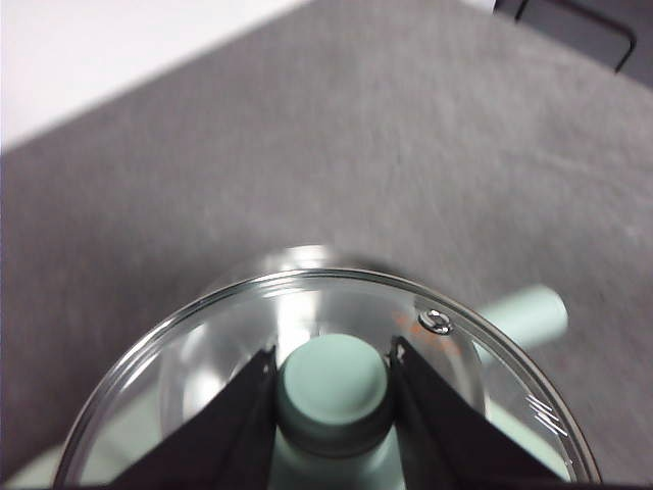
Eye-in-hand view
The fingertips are 242 mm off the table.
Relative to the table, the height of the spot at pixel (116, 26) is 62 mm.
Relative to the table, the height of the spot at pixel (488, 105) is 0 mm.
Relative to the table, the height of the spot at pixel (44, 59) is 60 mm.
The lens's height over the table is 360 mm.
